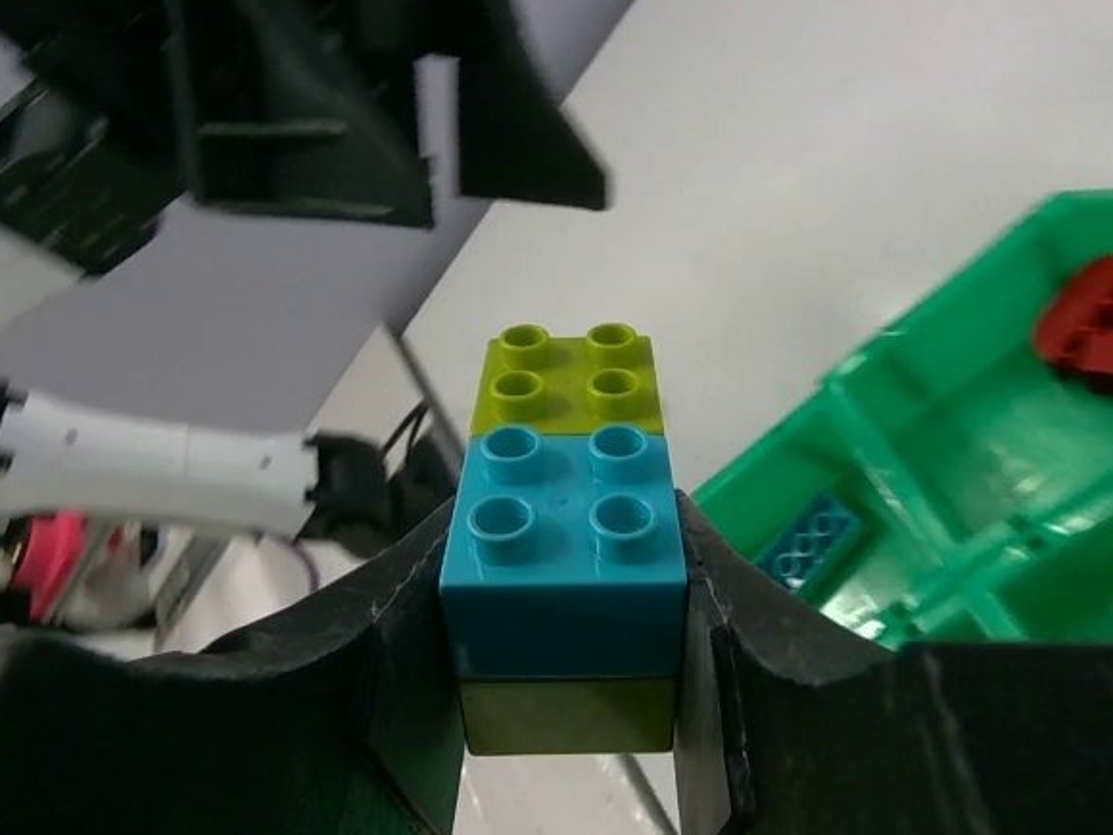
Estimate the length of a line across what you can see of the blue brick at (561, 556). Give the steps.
Physical size: about 3.4 cm
Edge pixels: (560, 437), (564, 679)
Size in the image = sqrt((564 - 560)^2 + (679 - 437)^2) = 242 px
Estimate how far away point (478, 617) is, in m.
0.10
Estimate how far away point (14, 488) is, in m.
0.46
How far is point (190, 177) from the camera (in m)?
0.22
